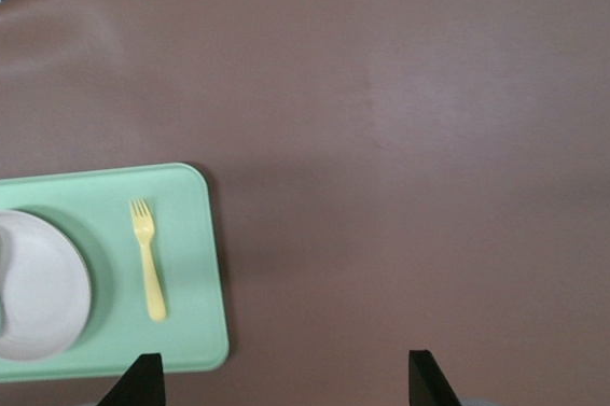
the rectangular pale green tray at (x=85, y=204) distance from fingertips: 449 mm.
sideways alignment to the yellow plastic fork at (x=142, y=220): Left by 197 mm.
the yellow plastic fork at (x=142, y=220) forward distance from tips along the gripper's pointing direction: 353 mm.
